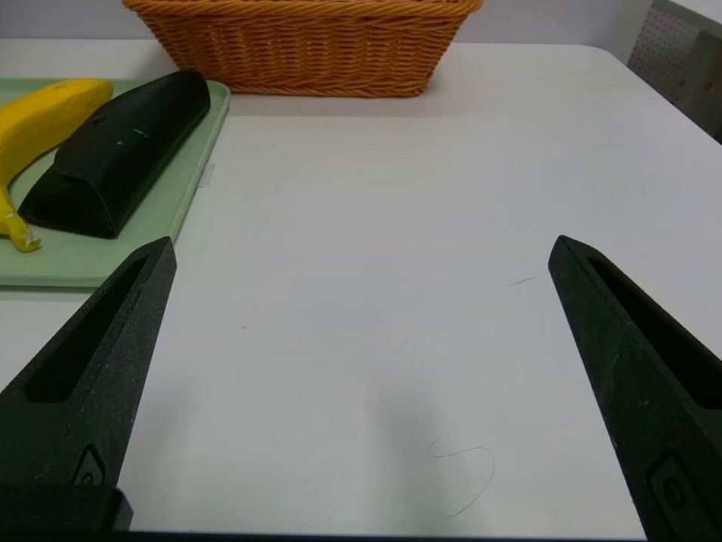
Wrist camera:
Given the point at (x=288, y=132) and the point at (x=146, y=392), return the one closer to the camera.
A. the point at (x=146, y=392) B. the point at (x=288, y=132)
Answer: A.
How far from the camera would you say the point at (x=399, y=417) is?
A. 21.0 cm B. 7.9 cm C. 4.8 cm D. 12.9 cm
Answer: A.
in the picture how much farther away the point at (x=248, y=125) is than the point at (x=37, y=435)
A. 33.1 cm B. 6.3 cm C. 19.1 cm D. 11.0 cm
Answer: A.
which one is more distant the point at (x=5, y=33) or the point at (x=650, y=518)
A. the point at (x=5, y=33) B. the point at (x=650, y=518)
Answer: A.
